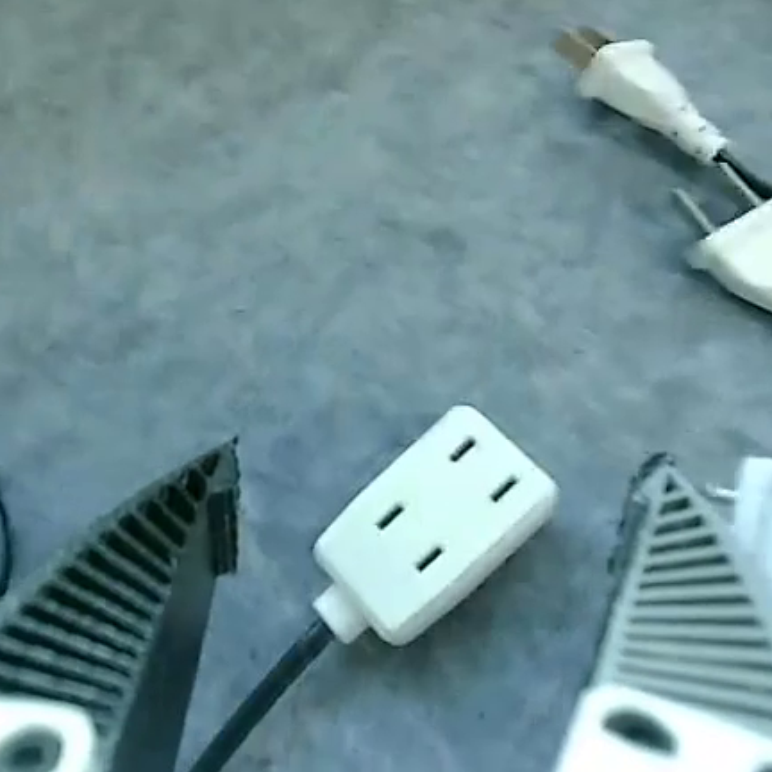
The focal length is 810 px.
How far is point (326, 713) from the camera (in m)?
0.173
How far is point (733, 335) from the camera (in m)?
0.176
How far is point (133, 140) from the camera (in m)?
0.240
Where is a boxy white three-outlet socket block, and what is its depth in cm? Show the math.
Location: (436, 529)
Opposite edges: (382, 470), (484, 579)
Span in pixels = √((484 − 382)² + (579 − 470)²) = 149 px
Physical span ≈ 2.9 cm
Distance from the camera = focal length × physical span ÷ span in pixels = 810 × 2.9 ÷ 149 = 15.8 cm
